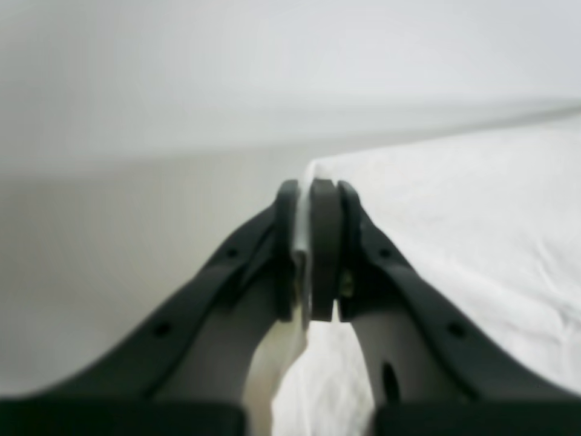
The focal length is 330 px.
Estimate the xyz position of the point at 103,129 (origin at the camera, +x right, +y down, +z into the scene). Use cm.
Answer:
(-8.2, -3.9, 15.1)

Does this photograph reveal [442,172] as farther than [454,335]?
Yes

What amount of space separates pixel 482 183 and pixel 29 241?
220mm

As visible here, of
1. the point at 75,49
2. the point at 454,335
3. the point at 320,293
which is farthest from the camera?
the point at 75,49

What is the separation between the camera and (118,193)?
0.505ft

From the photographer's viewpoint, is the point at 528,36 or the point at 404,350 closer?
the point at 404,350

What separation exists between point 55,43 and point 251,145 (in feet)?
0.299

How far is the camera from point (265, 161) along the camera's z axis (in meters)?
0.158

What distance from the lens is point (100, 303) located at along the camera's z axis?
0.157m

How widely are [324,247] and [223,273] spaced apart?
0.095ft

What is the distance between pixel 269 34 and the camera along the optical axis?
15.3 centimetres

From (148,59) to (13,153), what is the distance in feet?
0.232

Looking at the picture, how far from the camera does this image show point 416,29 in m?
0.159

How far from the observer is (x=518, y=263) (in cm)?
17.3

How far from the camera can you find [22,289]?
15.4 cm

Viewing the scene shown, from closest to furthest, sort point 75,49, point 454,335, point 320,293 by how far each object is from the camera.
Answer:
point 454,335, point 320,293, point 75,49

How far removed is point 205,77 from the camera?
153 mm

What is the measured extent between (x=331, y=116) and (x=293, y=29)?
0.142ft

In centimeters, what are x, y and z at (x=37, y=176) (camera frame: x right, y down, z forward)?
(-11.0, -1.8, 15.1)

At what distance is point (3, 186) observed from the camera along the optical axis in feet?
0.491

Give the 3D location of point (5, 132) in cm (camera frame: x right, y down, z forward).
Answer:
(-12.1, -3.7, 14.8)

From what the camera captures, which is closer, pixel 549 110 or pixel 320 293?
pixel 320 293
